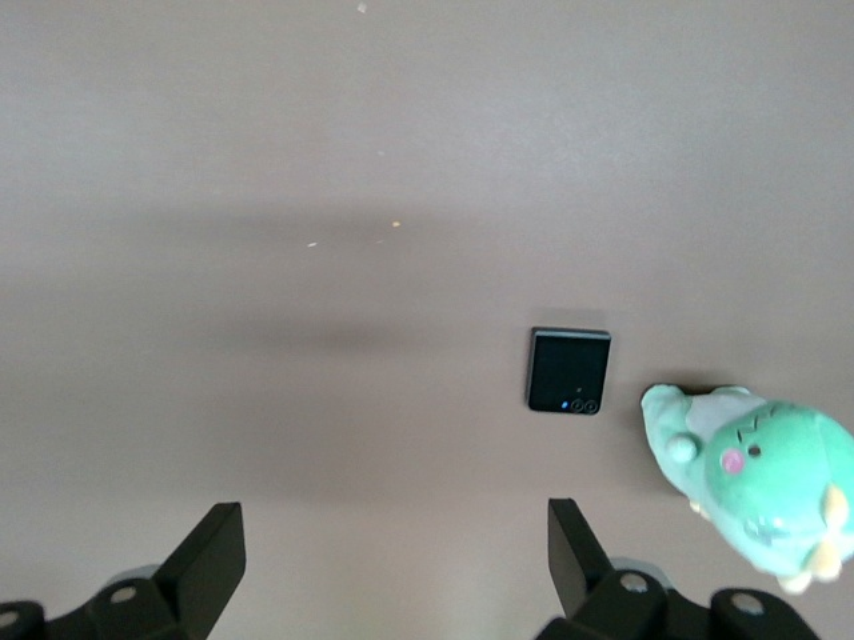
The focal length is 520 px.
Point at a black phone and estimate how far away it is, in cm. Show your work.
Pixel: (567, 366)
Opposite edges: (564, 412), (571, 329)
Apparent size = √((571 - 564)² + (412 - 329)²) = 83 px
Physical size ≈ 8.4 cm
Distance from the camera = focal length · physical size / apparent size = 520 · 8.4 / 83 = 52.6 cm
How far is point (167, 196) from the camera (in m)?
0.476
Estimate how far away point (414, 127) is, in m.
0.449
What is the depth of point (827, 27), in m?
0.412
